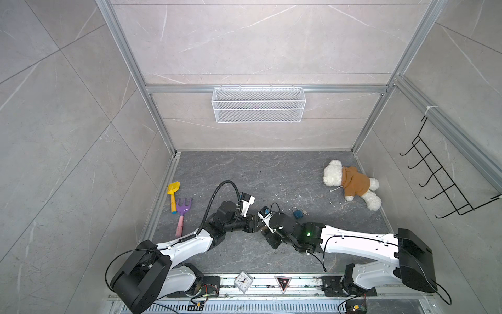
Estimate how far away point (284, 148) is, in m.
1.272
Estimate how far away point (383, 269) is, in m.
0.527
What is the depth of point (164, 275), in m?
0.433
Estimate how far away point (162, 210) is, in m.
0.968
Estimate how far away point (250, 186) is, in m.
1.060
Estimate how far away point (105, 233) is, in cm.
71.9
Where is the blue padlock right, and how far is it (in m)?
(298, 214), 0.945 m
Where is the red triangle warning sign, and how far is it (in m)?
(283, 281), 0.753 m
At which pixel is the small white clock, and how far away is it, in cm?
(243, 281), 74.8 cm
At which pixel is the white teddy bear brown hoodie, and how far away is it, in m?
(353, 183), 0.978 m
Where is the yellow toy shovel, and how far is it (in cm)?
(174, 187), 103.3 cm
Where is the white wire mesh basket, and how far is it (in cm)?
(290, 109), 101.3 cm
